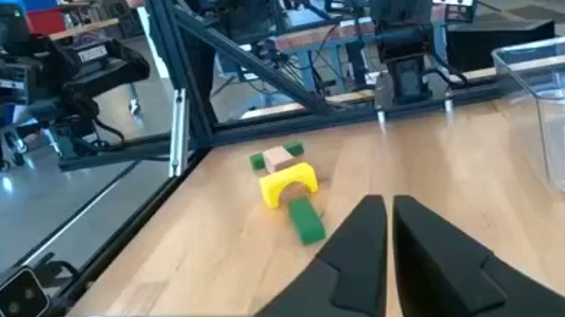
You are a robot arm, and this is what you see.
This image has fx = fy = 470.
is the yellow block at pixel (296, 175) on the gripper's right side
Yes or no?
no
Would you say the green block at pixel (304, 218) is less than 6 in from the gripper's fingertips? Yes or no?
no
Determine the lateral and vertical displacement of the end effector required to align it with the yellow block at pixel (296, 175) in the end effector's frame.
left: 74 mm, down: 178 mm
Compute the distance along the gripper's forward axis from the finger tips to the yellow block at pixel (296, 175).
approximately 396 mm
